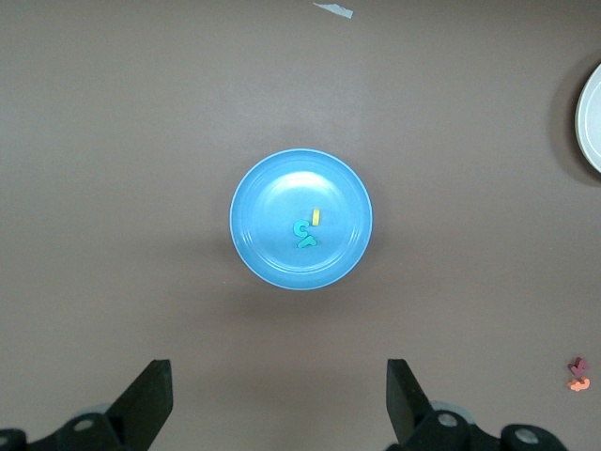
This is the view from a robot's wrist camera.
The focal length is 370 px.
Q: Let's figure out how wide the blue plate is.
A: 19.7 cm
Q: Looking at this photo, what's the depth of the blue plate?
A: 52.2 cm
